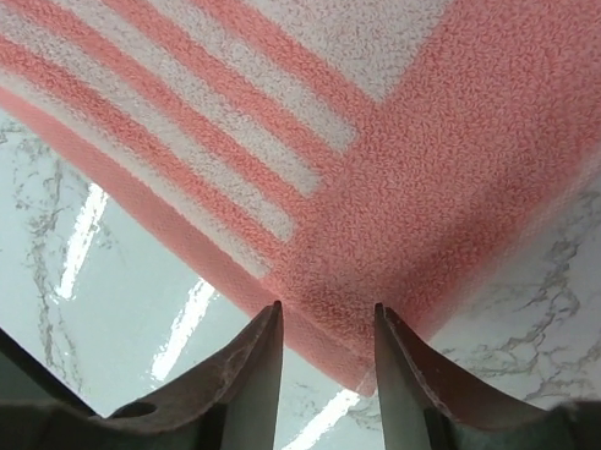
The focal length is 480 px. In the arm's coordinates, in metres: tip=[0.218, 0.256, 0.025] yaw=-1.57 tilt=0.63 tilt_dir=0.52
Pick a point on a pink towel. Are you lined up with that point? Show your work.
Pink towel: pixel (342, 133)
Spot straight below the gripper: (340, 301)
Error right in the picture: about 0.001 m
Error up in the picture: about 0.055 m
Picture right, in the arm's axes = (cos(yaw), sin(yaw)) = (cos(-1.57), sin(-1.57)) = (0.001, -1.000)
Picture up, in the arm's axes = (-sin(yaw), cos(yaw)) = (1.000, 0.001)
Move = error right * picture right + error up * picture up = 0.001 * (0.001, -1.000) + 0.055 * (1.000, 0.001) = (0.055, -0.001) m
Target = tip + move = (0.218, 0.256) + (0.055, -0.001) = (0.273, 0.255) m
Length of the move = sqrt(0.055^2 + (-0.001)^2) = 0.055 m
Lined up (within 0.02 m)? 0.055 >= 0.02, so no
